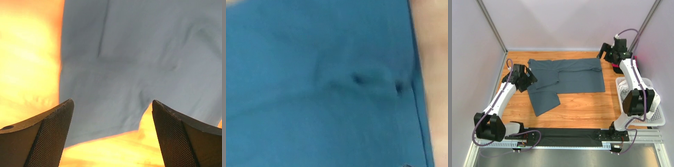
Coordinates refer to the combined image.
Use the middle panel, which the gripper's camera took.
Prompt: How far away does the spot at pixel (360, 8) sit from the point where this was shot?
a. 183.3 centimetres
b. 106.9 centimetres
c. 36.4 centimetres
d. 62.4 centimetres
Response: c

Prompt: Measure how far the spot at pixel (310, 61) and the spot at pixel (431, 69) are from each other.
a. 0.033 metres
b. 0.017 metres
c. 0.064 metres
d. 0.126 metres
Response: d

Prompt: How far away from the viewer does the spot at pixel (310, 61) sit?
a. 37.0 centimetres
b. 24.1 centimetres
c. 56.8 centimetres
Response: a

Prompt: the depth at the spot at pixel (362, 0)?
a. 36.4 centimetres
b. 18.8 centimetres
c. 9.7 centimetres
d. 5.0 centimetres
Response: a

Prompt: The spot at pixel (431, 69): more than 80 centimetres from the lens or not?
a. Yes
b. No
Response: b

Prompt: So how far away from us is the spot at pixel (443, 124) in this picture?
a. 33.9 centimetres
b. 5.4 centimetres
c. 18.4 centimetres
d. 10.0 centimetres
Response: a

